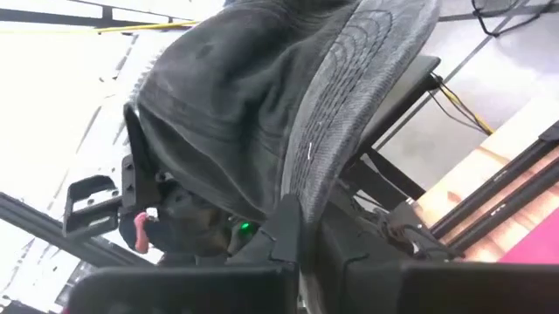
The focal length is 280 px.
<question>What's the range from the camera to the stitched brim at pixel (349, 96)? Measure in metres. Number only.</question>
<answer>0.091</answer>
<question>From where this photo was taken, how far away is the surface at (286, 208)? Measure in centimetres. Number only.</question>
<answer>9.0</answer>
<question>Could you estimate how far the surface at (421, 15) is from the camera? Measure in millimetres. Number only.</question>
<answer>86</answer>
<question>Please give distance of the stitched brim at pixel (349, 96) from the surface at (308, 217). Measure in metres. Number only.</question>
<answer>0.041</answer>
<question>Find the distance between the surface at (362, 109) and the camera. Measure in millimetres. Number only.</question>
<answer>83</answer>
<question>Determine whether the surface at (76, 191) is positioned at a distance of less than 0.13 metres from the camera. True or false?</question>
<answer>False</answer>
